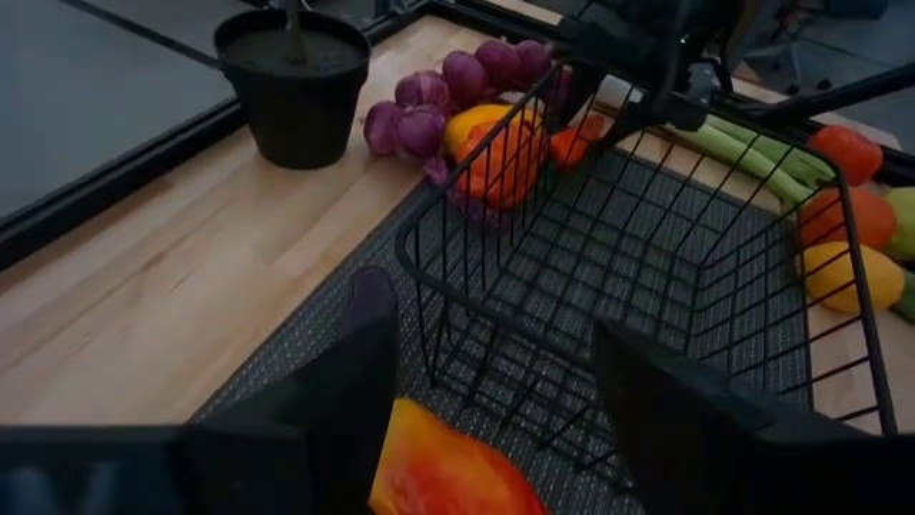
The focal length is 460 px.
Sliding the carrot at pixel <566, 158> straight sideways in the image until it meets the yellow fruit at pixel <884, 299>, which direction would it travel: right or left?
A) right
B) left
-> A
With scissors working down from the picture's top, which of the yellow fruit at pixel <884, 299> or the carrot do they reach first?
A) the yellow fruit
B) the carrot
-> B
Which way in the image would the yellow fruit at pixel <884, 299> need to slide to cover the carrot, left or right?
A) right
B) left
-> B
